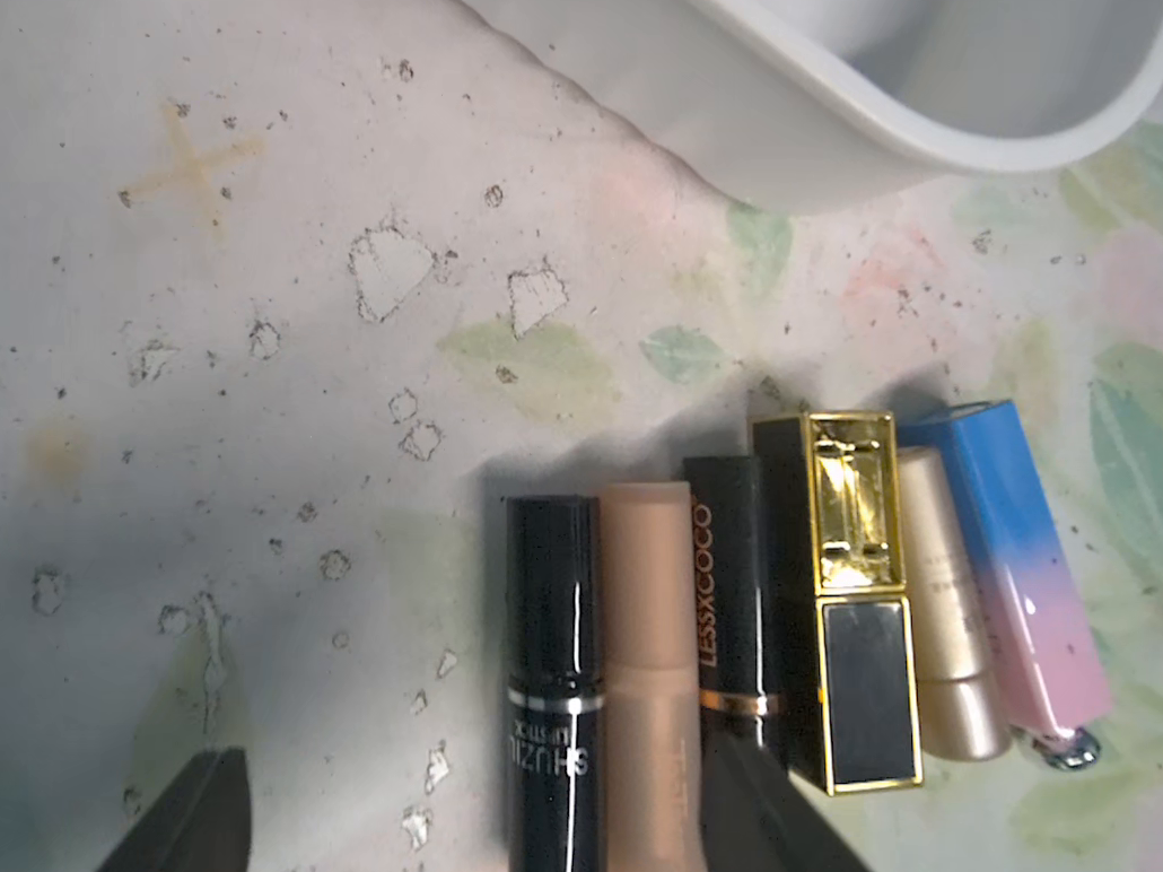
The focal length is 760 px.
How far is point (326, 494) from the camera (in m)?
0.167
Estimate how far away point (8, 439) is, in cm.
15.6
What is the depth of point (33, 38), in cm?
16.7
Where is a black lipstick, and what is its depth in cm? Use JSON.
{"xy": [553, 655], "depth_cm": 15.7}
